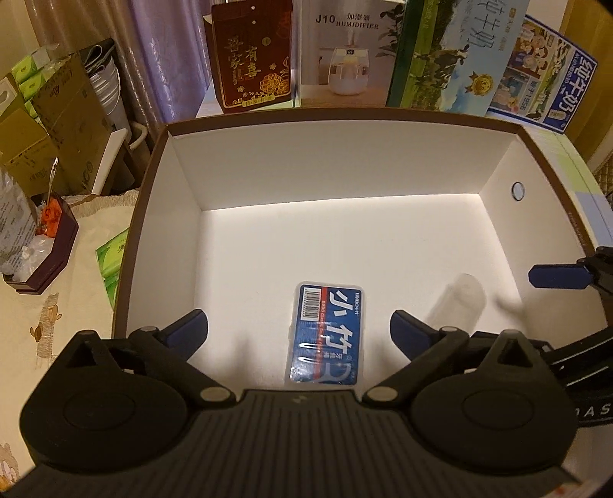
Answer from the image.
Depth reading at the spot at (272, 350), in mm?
~226 mm
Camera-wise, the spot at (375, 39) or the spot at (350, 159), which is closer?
The spot at (350, 159)
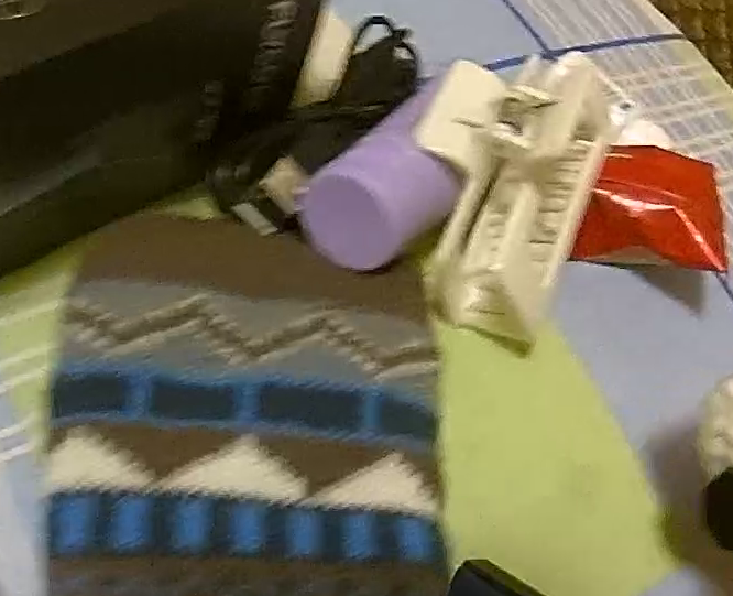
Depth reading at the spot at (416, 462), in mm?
~185 mm
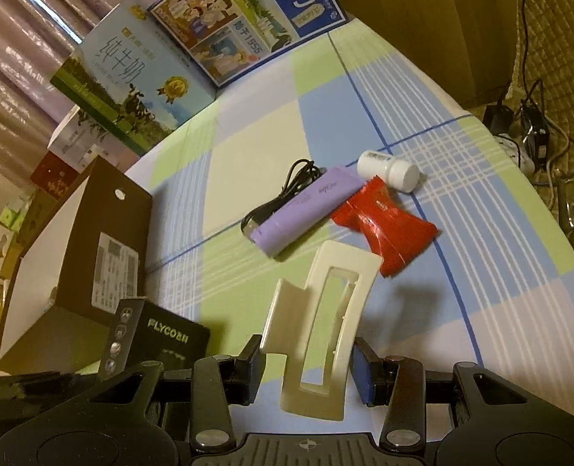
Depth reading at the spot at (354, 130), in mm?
~332 mm
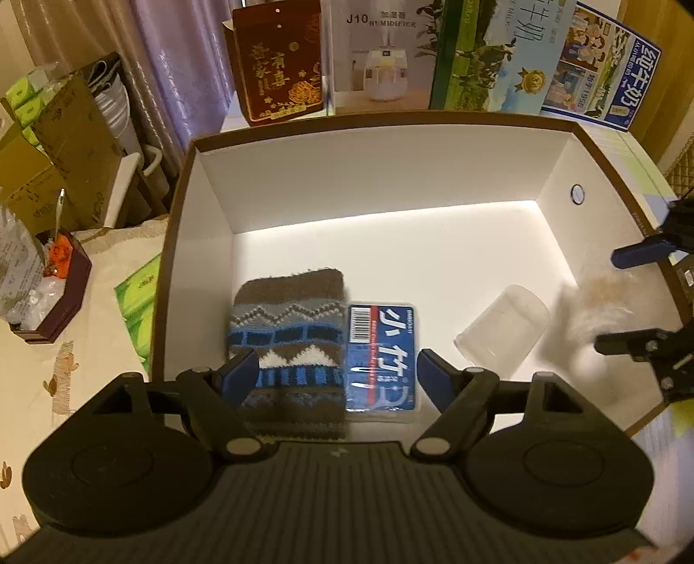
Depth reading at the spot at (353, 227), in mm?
~306 mm
